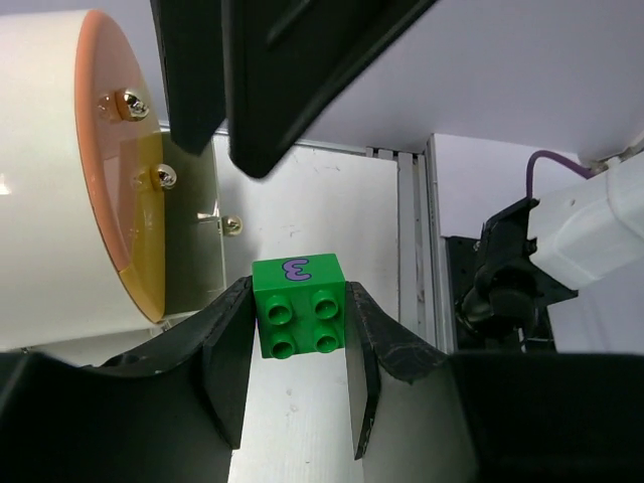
Operator: In this photo, does the spot at (581, 296) lie less than 31 cm from the point the shot was taken from?
Options: No | Yes
Robot: No
Operator: In this photo, does the spot at (579, 109) lie less than 40 cm from the point the shot was taken from?
Options: No | Yes
Robot: No
Operator: In this photo, does the spot at (26, 157) lie less than 10 cm from the point the shot was taken from?
Options: Yes | No
Robot: No
Operator: In this photo, does the spot at (175, 140) lie less than 30 cm from the point the shot was taken from?
Options: No | Yes
Robot: Yes
Operator: In this photo, does the spot at (640, 332) lie less than 35 cm from the point the shot was taken from?
Options: No | Yes
Robot: No
Operator: In this photo, does the spot at (223, 462) lie less than 22 cm from the point the shot was taken from?
Options: No | Yes
Robot: Yes
